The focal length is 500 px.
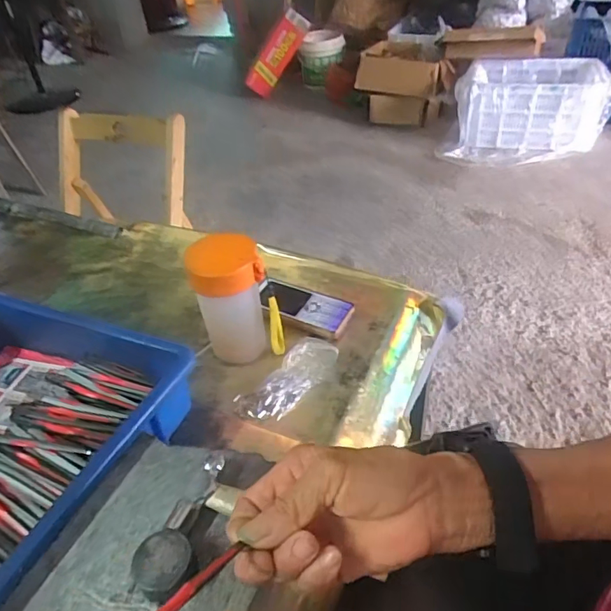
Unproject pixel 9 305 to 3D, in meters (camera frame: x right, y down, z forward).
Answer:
(-0.315, 0.000, 0.530)

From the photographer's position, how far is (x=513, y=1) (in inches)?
84.52

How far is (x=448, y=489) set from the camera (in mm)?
258

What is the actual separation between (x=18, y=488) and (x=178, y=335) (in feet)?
0.763

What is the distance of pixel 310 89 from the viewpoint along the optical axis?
270.6cm

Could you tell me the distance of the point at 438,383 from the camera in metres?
1.183

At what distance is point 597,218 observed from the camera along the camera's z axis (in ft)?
5.375

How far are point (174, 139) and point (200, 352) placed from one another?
712 mm

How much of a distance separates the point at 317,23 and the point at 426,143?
0.952 m

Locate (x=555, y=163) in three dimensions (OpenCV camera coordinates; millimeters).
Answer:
(965, -546, 1919)

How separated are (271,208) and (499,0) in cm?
142.1

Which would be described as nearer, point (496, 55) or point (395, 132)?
point (496, 55)

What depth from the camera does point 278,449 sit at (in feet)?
1.517

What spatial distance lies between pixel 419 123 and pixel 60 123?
5.690ft

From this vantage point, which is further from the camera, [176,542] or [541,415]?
[541,415]

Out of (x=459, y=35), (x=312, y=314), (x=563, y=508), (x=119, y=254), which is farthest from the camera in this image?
(x=459, y=35)

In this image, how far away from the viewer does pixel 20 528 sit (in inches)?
14.89

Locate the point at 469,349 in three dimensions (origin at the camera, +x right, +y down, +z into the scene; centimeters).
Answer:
(41.4, 11.0, 125.8)

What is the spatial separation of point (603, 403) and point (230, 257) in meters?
0.999

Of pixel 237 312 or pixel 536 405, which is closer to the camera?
pixel 237 312

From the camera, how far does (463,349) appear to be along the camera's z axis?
4.122ft

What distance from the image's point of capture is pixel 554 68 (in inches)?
83.29

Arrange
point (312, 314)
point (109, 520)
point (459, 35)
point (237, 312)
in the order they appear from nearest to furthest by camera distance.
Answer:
point (109, 520)
point (237, 312)
point (312, 314)
point (459, 35)
